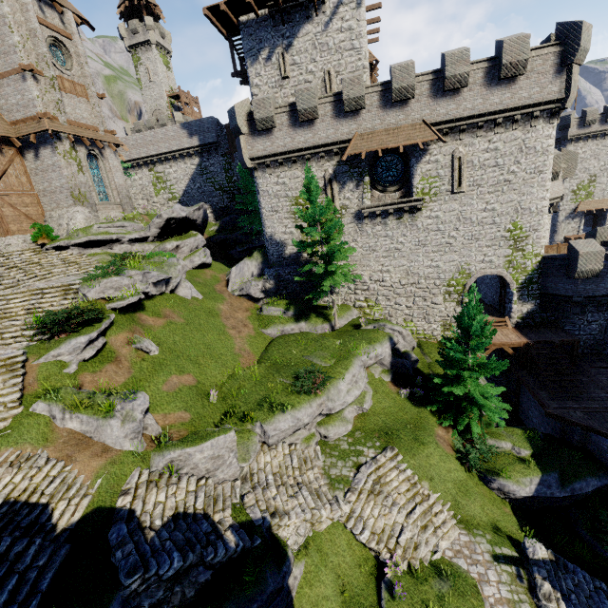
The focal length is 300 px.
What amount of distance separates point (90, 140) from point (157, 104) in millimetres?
41822

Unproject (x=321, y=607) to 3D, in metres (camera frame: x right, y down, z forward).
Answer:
(0.60, 10.38, 10.40)

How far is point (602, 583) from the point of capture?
1153 centimetres

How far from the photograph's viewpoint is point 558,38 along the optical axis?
16938 mm

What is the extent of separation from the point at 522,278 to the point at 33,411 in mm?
27761

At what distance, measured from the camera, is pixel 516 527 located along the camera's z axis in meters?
13.3

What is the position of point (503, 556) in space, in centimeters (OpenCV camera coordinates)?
(765, 970, 1169)

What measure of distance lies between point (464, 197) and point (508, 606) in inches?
811

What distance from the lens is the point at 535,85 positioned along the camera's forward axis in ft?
57.9

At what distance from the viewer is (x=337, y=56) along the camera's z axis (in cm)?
2383

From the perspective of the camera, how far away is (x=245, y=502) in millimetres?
11312

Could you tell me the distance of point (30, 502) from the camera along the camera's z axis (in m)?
8.86

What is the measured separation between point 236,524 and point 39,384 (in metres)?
9.12

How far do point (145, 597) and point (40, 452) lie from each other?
5804 millimetres

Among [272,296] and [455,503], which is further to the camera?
[272,296]

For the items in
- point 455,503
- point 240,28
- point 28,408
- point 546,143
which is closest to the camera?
point 28,408

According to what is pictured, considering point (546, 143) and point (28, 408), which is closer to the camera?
point (28, 408)

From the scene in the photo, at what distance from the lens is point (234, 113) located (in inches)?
822

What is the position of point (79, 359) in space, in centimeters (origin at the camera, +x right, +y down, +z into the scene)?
(-961, 238, 1301)

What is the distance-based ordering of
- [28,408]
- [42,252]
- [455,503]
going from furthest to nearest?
[42,252], [455,503], [28,408]

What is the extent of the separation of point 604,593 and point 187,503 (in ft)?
51.4

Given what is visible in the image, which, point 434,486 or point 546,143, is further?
point 546,143

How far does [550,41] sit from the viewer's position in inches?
716
